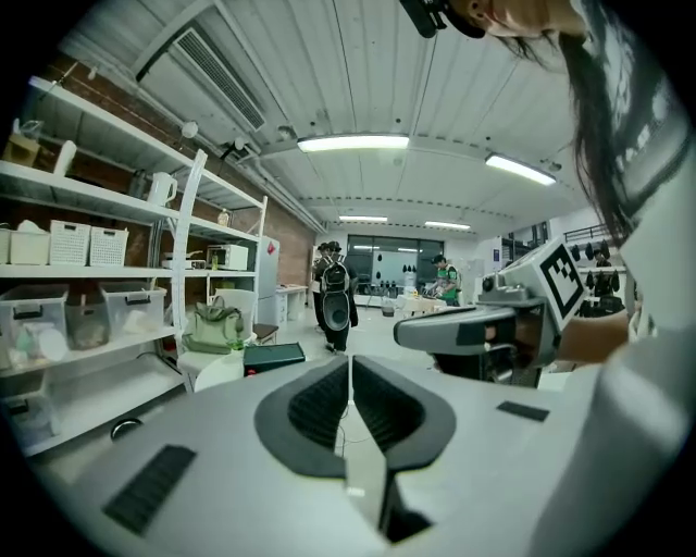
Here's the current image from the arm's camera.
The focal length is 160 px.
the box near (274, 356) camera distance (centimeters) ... 59
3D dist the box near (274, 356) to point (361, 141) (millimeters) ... 1940
